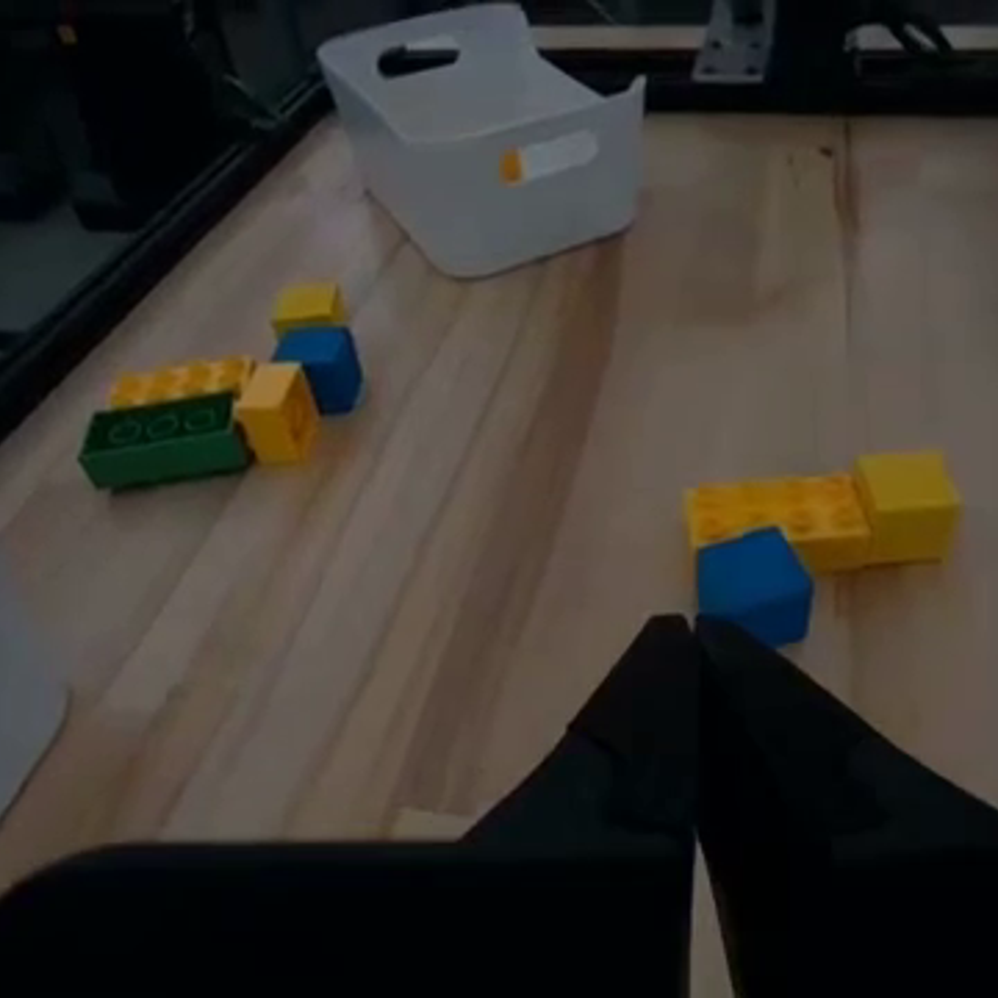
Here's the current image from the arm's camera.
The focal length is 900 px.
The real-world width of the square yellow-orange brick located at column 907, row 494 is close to 33 mm.
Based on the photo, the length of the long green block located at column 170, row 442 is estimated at 69 mm.
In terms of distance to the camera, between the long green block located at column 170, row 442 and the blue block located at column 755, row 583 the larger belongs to the long green block.
